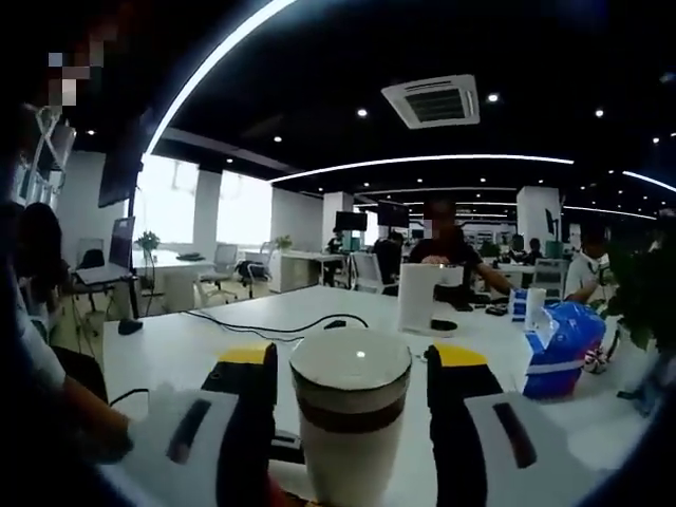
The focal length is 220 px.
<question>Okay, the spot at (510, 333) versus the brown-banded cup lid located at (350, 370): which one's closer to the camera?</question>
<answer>Checking the spot at (510, 333) against the brown-banded cup lid located at (350, 370), the one with less depth is the brown-banded cup lid located at (350, 370).</answer>
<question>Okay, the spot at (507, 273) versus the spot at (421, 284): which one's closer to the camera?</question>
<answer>Checking the spot at (507, 273) against the spot at (421, 284), the one with less depth is the spot at (421, 284).</answer>
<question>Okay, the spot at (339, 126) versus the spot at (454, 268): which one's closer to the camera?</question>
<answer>Checking the spot at (339, 126) against the spot at (454, 268), the one with less depth is the spot at (454, 268).</answer>
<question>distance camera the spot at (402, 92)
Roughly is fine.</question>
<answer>The camera is separated from the spot at (402, 92) by 2.0 m.</answer>
